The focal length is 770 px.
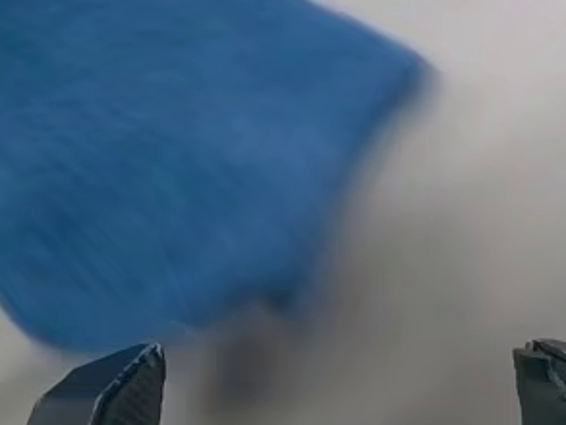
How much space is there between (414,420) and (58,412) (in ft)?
0.194

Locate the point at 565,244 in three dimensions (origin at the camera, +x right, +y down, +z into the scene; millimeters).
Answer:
(50, 6, 136)

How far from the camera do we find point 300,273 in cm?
13.0

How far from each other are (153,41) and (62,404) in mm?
109

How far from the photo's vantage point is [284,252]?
0.429 ft

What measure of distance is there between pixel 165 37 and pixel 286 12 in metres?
0.028

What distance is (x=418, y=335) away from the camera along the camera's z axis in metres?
0.124

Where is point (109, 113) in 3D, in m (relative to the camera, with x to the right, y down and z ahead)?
(-0.034, -0.019, 0.152)

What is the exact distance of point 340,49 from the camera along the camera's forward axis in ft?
0.544

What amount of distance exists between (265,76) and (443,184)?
4.3cm

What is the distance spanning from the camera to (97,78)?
0.526ft

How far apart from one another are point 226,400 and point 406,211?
0.049 meters

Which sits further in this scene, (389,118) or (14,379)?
(389,118)

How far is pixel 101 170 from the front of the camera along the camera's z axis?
5.58 inches

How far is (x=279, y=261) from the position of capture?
0.130m

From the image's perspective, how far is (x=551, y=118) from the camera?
0.156 metres

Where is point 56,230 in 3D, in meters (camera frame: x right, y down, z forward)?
(-0.041, 0.003, 0.136)

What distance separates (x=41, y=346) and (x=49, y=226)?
0.023 m

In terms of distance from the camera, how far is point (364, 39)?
168mm
